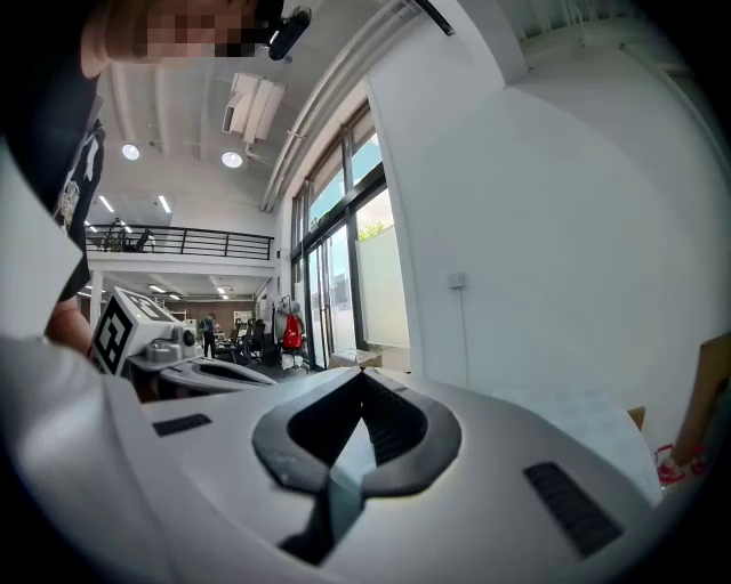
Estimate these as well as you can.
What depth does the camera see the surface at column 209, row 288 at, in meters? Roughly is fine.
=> around 4.99 meters
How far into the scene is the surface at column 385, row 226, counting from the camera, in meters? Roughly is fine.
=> around 1.86 meters
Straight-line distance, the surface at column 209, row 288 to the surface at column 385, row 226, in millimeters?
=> around 6712 millimeters
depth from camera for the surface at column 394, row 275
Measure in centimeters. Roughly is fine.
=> around 174 centimeters
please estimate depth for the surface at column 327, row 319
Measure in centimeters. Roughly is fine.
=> around 272 centimeters
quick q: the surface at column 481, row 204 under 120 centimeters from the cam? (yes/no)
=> yes
